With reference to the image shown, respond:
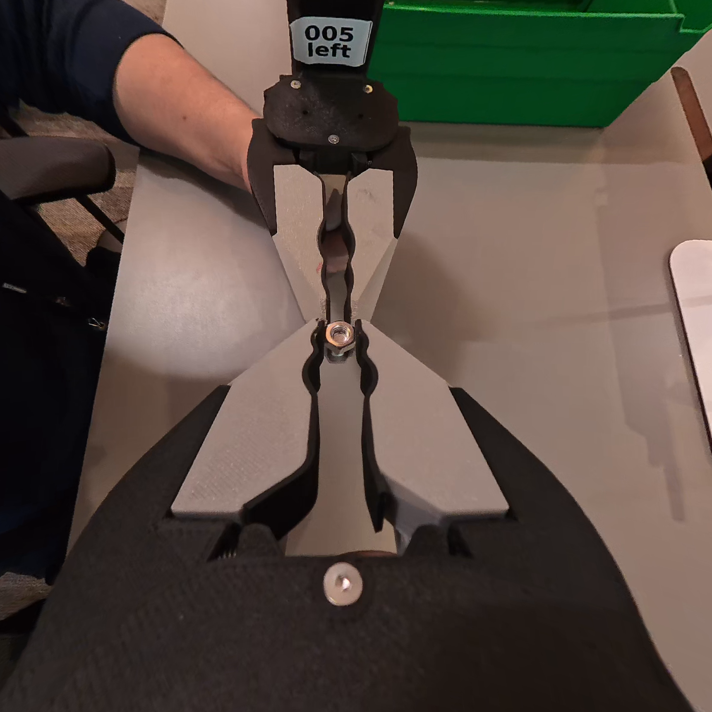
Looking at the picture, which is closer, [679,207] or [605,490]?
[605,490]

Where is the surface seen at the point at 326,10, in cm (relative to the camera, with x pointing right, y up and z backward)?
(-1.4, 15.8, -15.1)

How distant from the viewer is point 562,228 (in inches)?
13.14

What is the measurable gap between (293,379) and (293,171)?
0.424 ft

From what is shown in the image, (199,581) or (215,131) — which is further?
(215,131)

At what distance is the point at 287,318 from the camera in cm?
29.2

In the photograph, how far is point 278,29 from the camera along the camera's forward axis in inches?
15.06

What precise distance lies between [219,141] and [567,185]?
13.15 inches

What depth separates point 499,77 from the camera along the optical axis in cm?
31.0

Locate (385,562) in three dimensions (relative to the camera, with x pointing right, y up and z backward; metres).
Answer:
(0.004, -0.032, -0.053)

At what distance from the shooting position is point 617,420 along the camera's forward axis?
28.7cm

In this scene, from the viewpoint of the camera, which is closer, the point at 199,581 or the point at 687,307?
the point at 199,581

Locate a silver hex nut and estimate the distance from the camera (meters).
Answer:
(340, 337), 0.145 meters

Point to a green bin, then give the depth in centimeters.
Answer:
[524,44], 28.0 centimeters

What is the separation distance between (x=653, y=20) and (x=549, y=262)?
0.18m

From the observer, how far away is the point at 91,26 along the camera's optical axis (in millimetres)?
258

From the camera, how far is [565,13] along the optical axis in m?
0.26

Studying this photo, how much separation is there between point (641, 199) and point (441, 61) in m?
0.24

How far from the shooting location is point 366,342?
11.9cm
